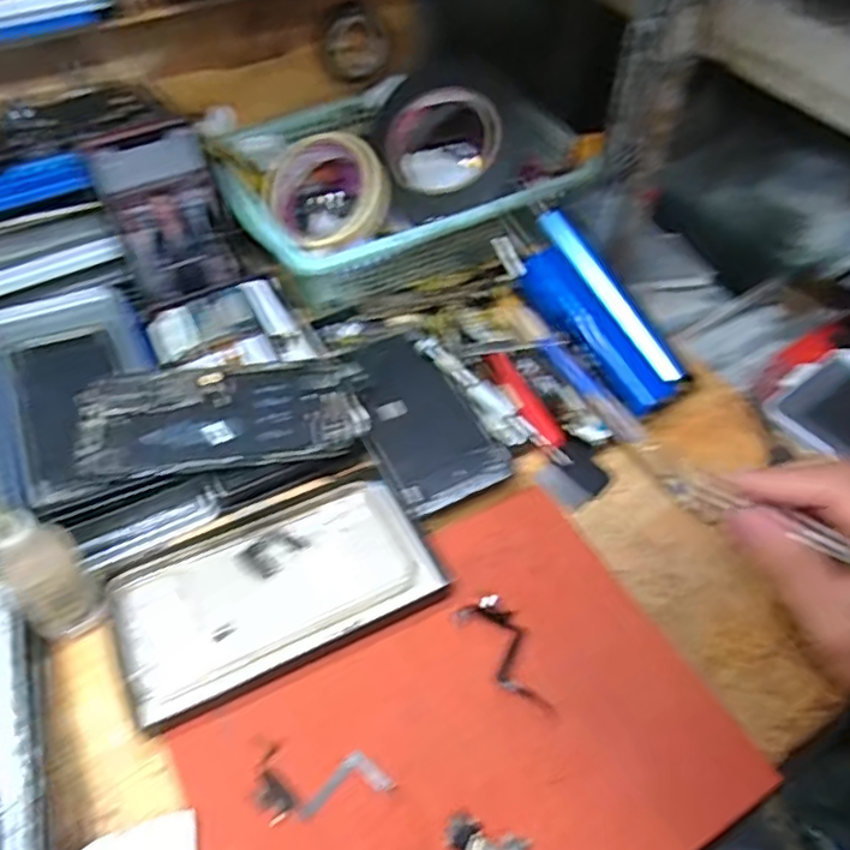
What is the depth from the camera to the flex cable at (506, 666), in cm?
37.8
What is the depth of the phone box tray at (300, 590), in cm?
41.3
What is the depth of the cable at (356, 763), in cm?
34.2
